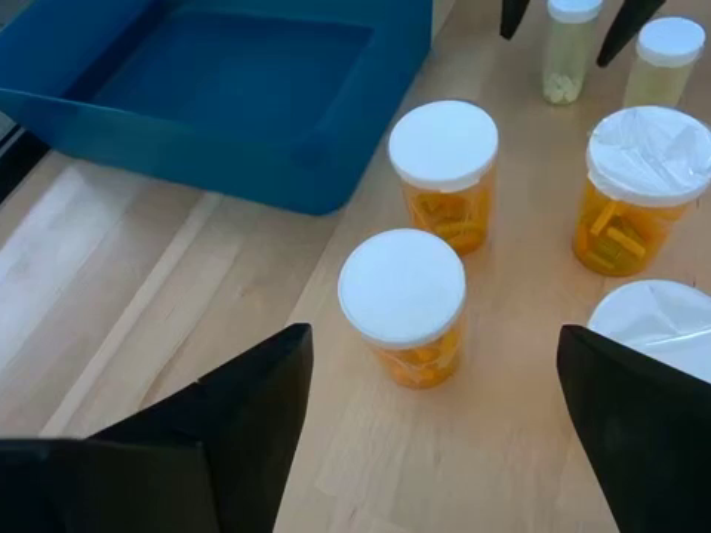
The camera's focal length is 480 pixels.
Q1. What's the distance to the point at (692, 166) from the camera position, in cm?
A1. Roughly 16.5 cm from the viewpoint.

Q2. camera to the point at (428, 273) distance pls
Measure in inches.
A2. Maybe 6.6 in.

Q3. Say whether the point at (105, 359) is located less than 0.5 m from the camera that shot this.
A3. Yes.

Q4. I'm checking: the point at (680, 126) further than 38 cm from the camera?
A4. No.

